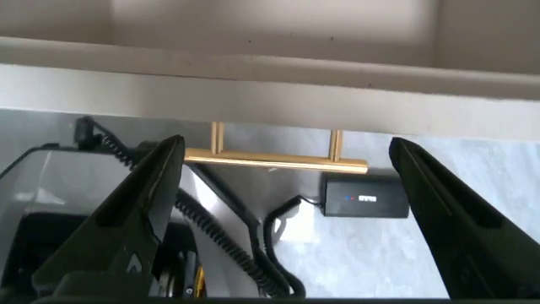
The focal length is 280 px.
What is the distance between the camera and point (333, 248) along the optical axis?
2.274ft
